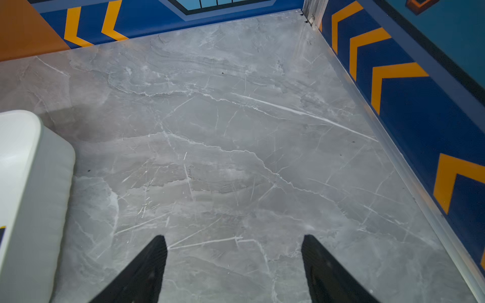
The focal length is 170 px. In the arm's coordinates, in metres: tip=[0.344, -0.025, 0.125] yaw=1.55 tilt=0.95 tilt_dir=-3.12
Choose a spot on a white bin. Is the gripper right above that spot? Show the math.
White bin: at (38, 156)
Spot straight below the gripper: (242, 243)
Error right in the picture ≈ -0.221 m
Error up in the picture ≈ 0.080 m
Picture right, in the arm's axes = (cos(yaw), sin(yaw)) = (cos(1.55), sin(1.55)) = (0.021, 1.000)
Picture up, in the arm's axes = (-sin(yaw), cos(yaw)) = (-1.000, 0.021)
Move = error right × picture right + error up × picture up = -0.221 × (0.021, 1.000) + 0.080 × (-1.000, 0.021) = (-0.085, -0.219) m
New position = tip + move = (0.344, -0.025) + (-0.085, -0.219) = (0.259, -0.244) m
Length of the move = √((-0.085)² + (-0.219)²) = 0.235 m
Lined up (within 0.02 m)? 0.235 ≥ 0.02, so no
